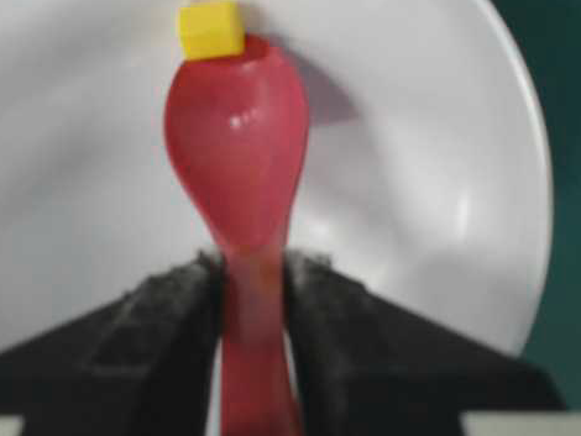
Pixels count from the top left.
Find the white bowl. Give the pixel, then the depth in inches.
(24, 176), 8in
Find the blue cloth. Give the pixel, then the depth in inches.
Blue cloth not found.
